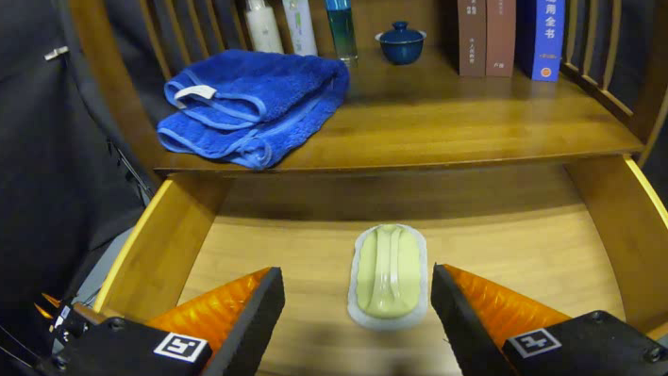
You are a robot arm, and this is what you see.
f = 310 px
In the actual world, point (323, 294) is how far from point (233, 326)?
Around 21.9 centimetres.

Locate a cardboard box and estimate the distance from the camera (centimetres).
This photo doesn't show any cardboard box.

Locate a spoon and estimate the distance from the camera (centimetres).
I don't see the spoon anywhere in the frame.

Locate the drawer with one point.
(601, 230)

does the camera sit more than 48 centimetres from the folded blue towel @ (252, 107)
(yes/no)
no

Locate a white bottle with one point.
(261, 18)

